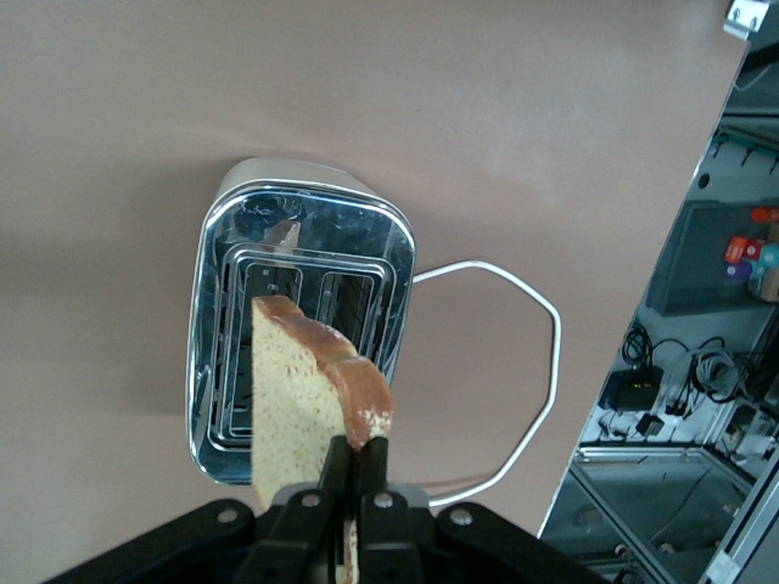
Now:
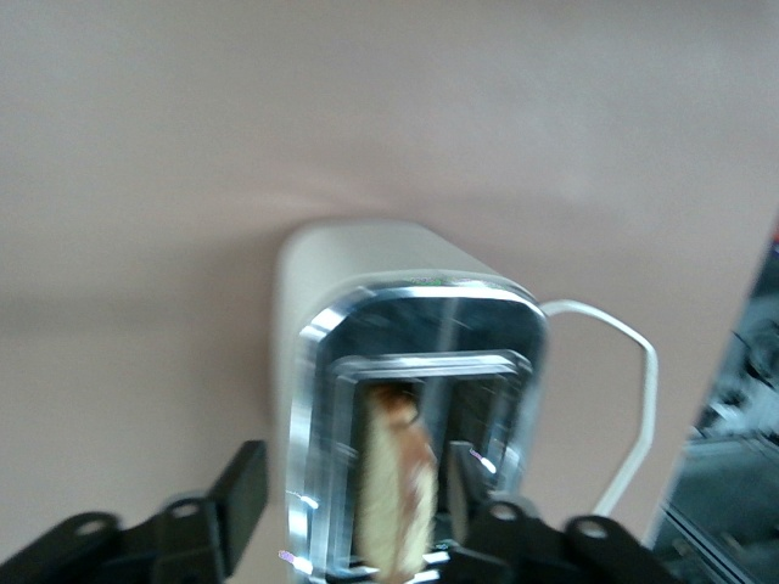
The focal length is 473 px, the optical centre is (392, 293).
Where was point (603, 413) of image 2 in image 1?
[511, 371]
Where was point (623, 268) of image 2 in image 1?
[534, 237]
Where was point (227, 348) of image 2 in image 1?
[166, 261]
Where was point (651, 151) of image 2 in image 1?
[562, 133]
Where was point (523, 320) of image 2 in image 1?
[390, 231]
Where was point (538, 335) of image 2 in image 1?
[404, 247]
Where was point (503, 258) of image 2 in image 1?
[422, 213]
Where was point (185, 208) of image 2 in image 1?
[138, 130]
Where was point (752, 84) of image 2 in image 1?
[655, 86]
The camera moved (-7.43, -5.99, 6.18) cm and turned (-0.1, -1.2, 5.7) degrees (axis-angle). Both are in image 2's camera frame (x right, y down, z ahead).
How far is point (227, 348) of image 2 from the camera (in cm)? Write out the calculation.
In image 1: (166, 261)
Lens distortion: small
With the camera's turn undone = (166, 261) rotated by (0.1, 1.2, -5.7) degrees = (176, 282)
Shift in y = 282 − 348 = -66 px
Pixels from centre = 282 − 293 = -11 px
Depth = (focal length × move down − pixels from centre × move ahead) / shift = (473 × (-5.99) − (-11) × 6.18) / (-66) = (-2833.27 − (-67.98)) / (-66) = -2765.29 / (-66) = 41.9 cm
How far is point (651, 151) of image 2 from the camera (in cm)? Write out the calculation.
In image 1: (562, 133)
Lens distortion: small
With the camera's turn undone = (562, 133) rotated by (0.1, 1.2, -5.7) degrees = (556, 114)
Shift in x = 556 − 651 = -95 px
Pixels from centre = 556 − 392 = 164 px
Depth = (focal length × move right − pixels from centre × move ahead) / shift = (473 × (-7.43) − 164 × 6.18) / (-95) = (-3514.39 − 1013.52) / (-95) = -4527.91 / (-95) = 47.7 cm
